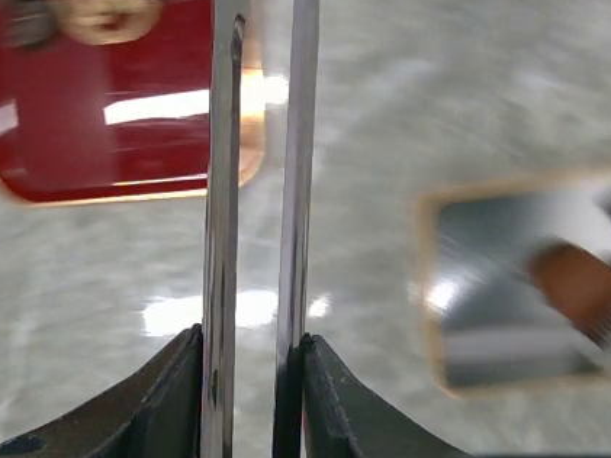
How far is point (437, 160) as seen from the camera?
0.346 m

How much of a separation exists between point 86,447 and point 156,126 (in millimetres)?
297

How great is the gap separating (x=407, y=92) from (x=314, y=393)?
26.5 centimetres

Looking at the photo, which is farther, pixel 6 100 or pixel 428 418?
pixel 428 418

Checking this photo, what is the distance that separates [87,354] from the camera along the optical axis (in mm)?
373

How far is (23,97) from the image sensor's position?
1.136 ft

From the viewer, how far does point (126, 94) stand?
0.344 m

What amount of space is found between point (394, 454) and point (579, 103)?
1.054ft

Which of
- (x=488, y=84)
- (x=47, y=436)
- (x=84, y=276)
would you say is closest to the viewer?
(x=47, y=436)

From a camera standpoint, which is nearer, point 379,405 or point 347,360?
point 379,405

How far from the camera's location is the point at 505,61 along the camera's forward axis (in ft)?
1.106

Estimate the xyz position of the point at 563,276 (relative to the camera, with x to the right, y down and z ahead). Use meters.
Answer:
(0.150, 0.028, 0.336)

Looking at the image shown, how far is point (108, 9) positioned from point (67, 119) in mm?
69

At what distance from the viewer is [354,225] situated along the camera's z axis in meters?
0.354

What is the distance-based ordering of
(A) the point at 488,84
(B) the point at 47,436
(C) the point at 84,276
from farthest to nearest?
(C) the point at 84,276, (A) the point at 488,84, (B) the point at 47,436

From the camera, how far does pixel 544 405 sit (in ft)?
1.205

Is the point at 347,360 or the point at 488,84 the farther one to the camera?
the point at 347,360

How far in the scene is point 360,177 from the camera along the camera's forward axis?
13.76 inches

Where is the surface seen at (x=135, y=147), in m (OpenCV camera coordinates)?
(-0.104, -0.050, 0.349)

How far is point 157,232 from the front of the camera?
35.9cm

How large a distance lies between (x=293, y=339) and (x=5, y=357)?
0.323 m

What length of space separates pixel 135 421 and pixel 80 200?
28.2 cm

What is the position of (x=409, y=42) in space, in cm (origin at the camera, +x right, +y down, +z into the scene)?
(5.9, -10.6, 33.7)
